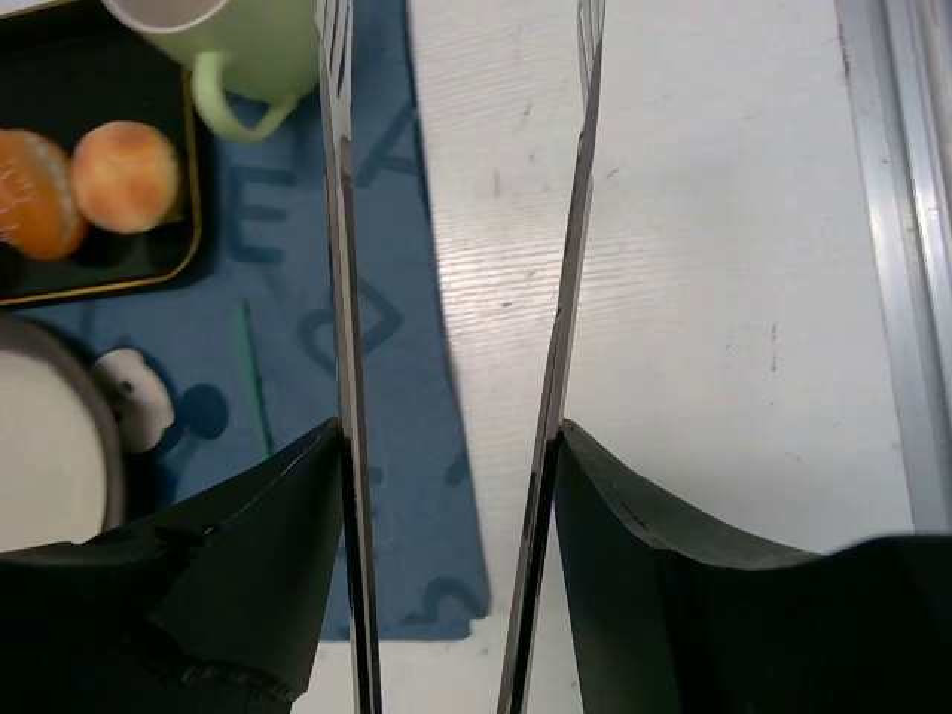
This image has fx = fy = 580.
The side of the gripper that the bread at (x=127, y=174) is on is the left.
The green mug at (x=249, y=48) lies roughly two hundred thirty-six millimetres from the fingertips.
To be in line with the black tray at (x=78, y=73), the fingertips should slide two hundred fifty-four millimetres to the left.
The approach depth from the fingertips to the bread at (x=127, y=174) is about two hundred seven millimetres.
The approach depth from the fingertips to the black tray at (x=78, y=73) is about three hundred millimetres.
